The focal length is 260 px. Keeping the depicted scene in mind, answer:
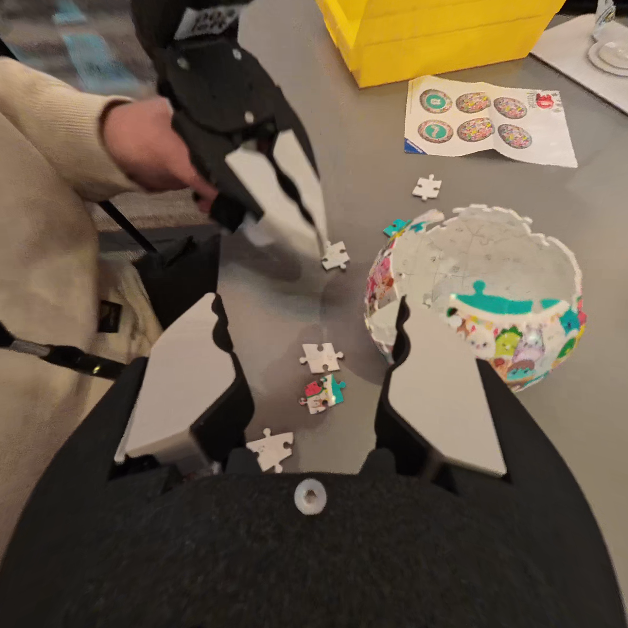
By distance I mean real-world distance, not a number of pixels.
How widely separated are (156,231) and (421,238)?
1.241 m

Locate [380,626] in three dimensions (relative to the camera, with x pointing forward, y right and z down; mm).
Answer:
(36, 9, 43)

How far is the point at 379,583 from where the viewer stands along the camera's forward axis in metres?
0.040

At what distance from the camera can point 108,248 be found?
1.060 metres

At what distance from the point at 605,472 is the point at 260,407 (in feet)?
0.916

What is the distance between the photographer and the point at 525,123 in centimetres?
35.0

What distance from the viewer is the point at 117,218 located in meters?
0.761

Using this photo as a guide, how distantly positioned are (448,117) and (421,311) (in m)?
0.390

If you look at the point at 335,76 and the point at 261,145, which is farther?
the point at 335,76

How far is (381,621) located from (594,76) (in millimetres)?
644

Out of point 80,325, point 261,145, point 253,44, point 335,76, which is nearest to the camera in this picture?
point 261,145

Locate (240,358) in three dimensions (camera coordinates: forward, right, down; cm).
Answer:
(24.5, -6.9, 4.1)

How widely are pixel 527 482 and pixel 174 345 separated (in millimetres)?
101

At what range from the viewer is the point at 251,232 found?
217mm

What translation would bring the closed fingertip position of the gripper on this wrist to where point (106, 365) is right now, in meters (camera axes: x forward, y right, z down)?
(0.058, -0.157, 0.049)

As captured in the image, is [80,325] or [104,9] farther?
[104,9]

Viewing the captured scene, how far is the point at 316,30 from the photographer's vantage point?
44.6 centimetres

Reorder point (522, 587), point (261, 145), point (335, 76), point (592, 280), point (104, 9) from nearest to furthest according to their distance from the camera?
point (522, 587)
point (261, 145)
point (592, 280)
point (335, 76)
point (104, 9)

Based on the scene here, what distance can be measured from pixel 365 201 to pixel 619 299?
271mm

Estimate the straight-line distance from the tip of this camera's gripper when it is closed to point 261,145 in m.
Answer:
0.135

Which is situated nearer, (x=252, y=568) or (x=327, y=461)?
(x=252, y=568)

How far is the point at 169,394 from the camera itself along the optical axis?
0.072 m

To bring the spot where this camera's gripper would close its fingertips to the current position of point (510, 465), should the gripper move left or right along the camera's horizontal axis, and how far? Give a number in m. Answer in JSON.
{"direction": "right", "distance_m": 0.044}

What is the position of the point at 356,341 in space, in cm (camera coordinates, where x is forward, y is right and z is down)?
(24.9, 4.0, 2.6)

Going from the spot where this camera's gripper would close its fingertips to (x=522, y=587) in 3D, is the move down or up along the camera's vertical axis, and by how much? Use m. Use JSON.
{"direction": "down", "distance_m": 0.051}

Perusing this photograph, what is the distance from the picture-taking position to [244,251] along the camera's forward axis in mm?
288

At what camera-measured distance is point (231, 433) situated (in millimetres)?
71
